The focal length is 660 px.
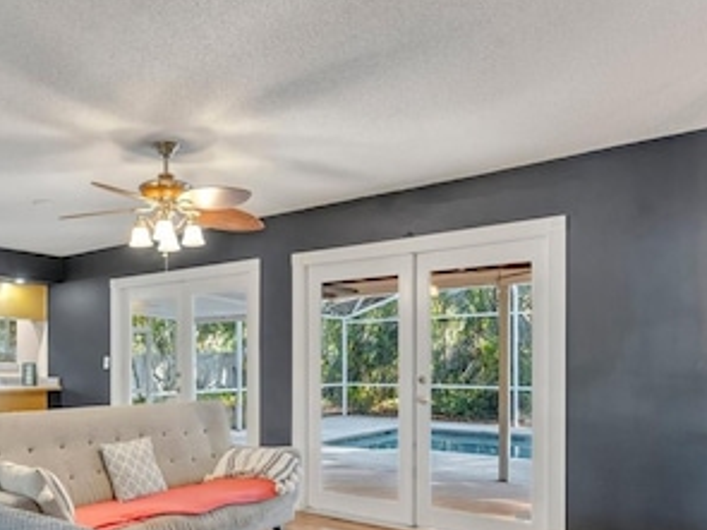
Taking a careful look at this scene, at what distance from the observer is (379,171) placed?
14.9ft

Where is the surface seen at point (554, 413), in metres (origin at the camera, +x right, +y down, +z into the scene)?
(1.18, 0.93, 4.31)

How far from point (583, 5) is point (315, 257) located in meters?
2.97

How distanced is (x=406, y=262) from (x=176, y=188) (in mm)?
2008

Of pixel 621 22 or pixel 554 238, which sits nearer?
pixel 621 22

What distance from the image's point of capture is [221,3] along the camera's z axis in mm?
2387

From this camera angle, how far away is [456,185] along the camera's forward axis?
486cm

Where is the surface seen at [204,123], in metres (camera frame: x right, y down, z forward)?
(-0.78, -0.72, 3.43)

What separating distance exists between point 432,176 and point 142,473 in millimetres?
2711

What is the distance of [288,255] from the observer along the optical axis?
5.48 m

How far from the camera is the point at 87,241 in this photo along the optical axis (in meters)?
6.24

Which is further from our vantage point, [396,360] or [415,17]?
[396,360]

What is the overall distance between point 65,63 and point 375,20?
1.24m

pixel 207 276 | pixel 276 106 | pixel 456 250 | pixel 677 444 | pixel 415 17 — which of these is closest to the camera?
pixel 415 17

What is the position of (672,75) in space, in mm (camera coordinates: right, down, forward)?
(1308, -777, 3377)

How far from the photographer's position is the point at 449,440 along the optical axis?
471 cm

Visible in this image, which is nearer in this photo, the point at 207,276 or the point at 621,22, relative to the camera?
the point at 621,22

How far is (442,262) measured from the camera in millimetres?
4831

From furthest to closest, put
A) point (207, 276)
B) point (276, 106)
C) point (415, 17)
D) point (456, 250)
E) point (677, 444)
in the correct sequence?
point (207, 276)
point (456, 250)
point (677, 444)
point (276, 106)
point (415, 17)

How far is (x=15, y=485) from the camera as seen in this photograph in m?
2.53

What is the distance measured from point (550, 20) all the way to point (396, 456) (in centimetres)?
309

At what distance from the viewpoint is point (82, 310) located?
22.0ft

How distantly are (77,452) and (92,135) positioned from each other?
1.74 m
